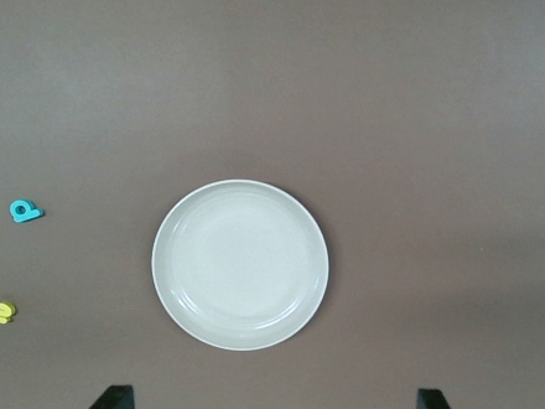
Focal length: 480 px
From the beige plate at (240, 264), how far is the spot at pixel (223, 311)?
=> 2.4 inches
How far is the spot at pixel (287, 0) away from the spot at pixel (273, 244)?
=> 10.5 inches
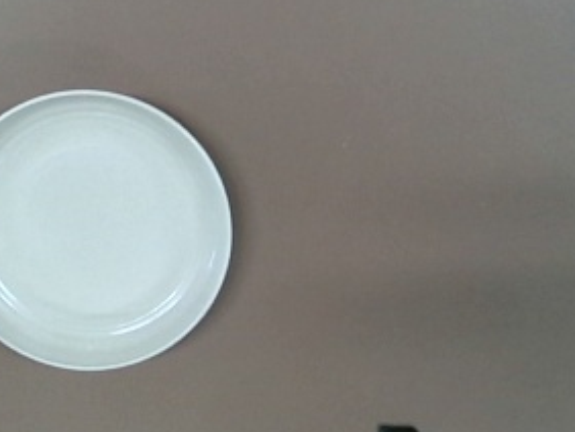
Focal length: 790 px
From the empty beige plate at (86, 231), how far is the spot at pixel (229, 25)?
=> 6.9 inches
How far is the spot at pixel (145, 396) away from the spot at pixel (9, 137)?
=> 8.5 inches
